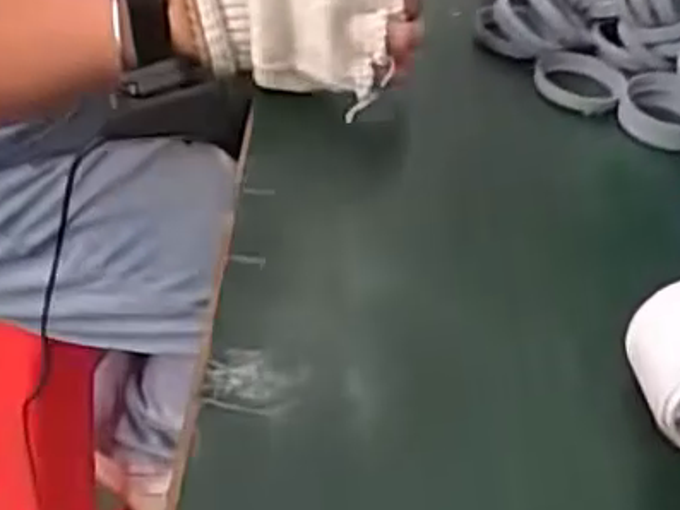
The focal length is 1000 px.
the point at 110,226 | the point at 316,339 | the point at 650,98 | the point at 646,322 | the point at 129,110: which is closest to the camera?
the point at 646,322

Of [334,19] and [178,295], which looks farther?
[178,295]

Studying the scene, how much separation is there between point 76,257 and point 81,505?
1.372ft

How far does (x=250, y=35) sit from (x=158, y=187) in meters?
0.203

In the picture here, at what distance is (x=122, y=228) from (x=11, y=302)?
0.376 feet

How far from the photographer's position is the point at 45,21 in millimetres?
544

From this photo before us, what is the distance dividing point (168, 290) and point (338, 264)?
283 millimetres

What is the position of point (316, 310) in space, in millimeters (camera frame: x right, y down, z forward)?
(-11, 26, 466)

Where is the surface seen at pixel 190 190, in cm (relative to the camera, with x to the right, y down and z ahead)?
(-10.8, -4.7, 73.4)

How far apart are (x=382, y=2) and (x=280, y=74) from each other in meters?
0.071

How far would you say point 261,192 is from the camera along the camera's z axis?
503 mm

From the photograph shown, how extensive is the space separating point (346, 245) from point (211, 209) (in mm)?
261

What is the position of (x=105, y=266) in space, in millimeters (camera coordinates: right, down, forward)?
(-168, 8, 729)

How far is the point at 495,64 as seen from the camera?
651 mm

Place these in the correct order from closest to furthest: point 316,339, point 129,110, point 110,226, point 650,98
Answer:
1. point 316,339
2. point 129,110
3. point 650,98
4. point 110,226

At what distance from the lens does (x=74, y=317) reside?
77.0 cm

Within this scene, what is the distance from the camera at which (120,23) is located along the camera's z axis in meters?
0.551

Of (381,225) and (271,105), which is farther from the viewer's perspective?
(271,105)

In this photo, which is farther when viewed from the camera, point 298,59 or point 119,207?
point 119,207

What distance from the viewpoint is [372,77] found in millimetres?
555

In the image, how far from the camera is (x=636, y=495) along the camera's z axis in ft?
1.430

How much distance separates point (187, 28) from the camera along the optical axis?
1.817 feet

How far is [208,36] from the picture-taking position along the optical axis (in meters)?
0.556
